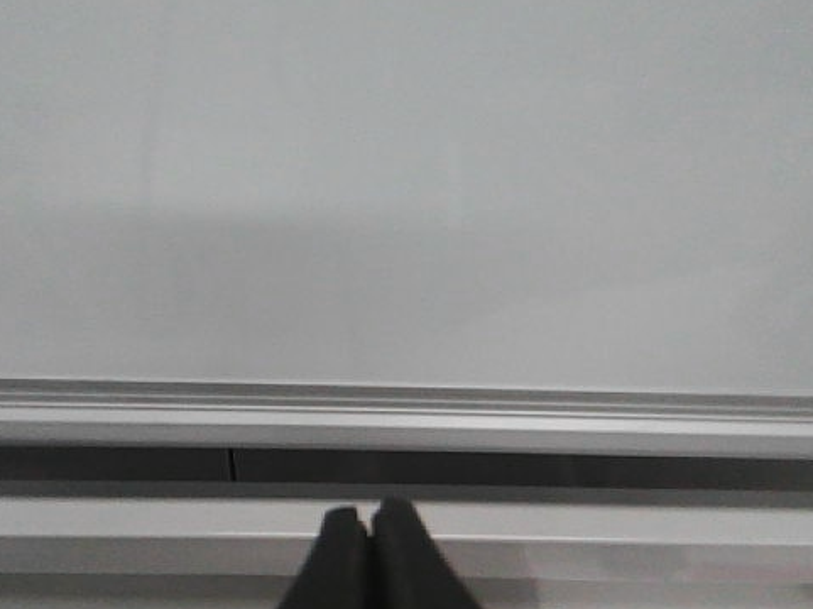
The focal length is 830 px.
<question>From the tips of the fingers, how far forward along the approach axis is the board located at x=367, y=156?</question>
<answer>10.8 cm</answer>
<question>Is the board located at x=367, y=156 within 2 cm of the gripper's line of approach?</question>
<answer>no</answer>
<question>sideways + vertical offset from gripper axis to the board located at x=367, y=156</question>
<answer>left 0.1 cm / up 4.2 cm</answer>
